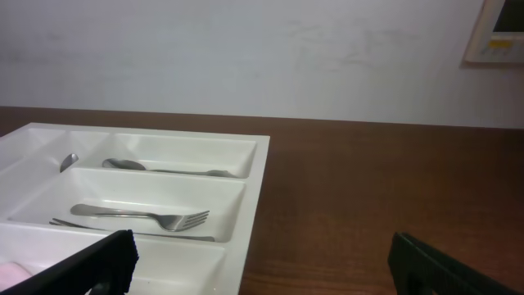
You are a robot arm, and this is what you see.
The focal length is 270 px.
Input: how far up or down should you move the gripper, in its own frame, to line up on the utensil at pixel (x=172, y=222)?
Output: Go 15.1 cm down.
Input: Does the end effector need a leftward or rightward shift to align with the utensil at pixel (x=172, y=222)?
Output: Left for the utensil at pixel (x=172, y=222).
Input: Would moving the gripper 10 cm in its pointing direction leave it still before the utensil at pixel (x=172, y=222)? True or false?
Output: True.
